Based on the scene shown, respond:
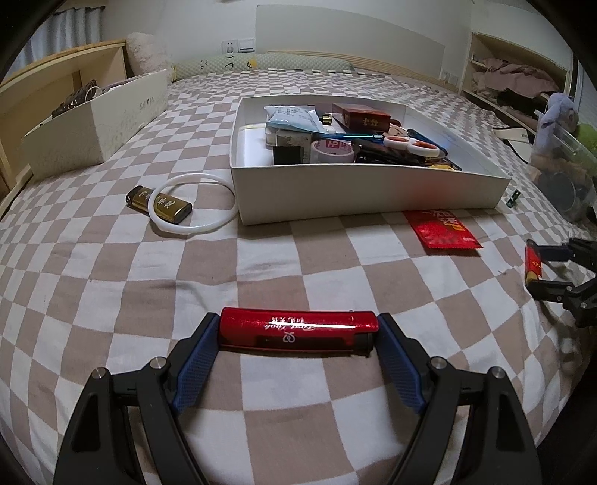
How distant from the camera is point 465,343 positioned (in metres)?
0.102

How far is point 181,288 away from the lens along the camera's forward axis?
12.4cm

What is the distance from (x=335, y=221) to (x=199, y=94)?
61.7cm

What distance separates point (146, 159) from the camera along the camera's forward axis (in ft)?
0.804

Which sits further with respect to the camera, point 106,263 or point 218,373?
point 106,263

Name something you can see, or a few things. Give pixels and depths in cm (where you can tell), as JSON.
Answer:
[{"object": "white container", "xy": [373, 194], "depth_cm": 16.5}, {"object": "gold lighter", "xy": [159, 203], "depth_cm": 16.5}, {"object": "glossy red lighter", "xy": [297, 332], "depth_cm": 10.2}, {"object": "red packet", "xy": [442, 233], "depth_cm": 16.1}, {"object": "white ring", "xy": [192, 203]}]

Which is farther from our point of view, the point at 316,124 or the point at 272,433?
the point at 316,124

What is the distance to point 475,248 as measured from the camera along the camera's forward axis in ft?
0.519

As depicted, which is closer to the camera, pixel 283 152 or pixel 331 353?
pixel 331 353

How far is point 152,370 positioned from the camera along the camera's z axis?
63 mm

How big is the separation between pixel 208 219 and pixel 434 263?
175mm

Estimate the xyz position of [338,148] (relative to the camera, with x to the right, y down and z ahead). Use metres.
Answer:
(0.042, -0.107, 0.207)

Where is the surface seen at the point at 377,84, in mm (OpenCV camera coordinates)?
(333, -704, 703)

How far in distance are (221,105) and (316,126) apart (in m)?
0.332

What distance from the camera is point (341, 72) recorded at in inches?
31.81

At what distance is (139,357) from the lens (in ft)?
0.296

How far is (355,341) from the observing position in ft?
0.331

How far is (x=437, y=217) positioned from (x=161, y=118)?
1.773ft
